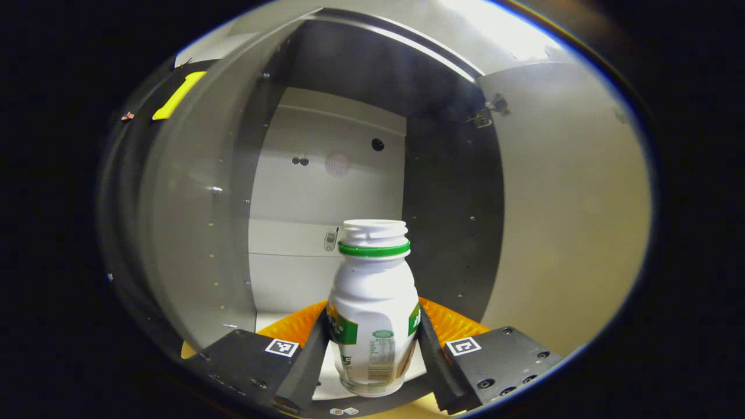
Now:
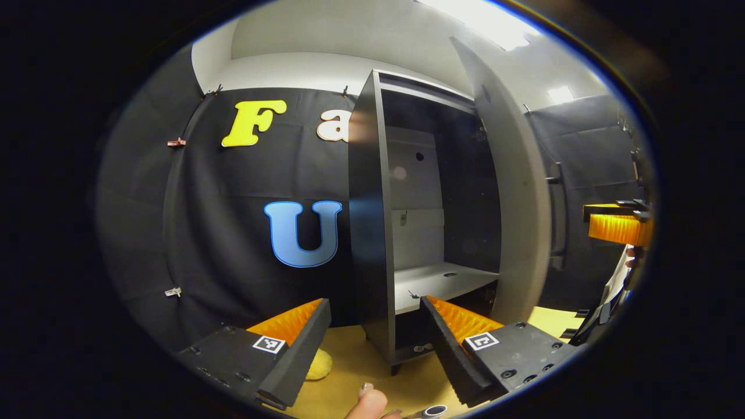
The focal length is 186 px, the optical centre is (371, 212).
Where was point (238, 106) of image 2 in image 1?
[188, 77]
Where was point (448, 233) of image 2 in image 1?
hidden
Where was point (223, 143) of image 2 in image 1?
[154, 116]
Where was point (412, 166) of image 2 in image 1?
[363, 157]
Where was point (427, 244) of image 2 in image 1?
hidden
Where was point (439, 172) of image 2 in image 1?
[404, 172]
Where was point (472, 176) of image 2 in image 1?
[460, 183]
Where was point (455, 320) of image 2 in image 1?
on the gripper
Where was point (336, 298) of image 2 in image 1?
hidden
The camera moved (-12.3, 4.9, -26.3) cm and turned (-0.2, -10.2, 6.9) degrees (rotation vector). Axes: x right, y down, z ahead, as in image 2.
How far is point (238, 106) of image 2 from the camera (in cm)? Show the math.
Same point in image 1: (188, 77)
Lens distortion: too large to triangulate
Depth ≈ 61.2 cm
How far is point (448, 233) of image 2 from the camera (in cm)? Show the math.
Same point in image 1: hidden, so can't triangulate
Depth ≈ 68.7 cm
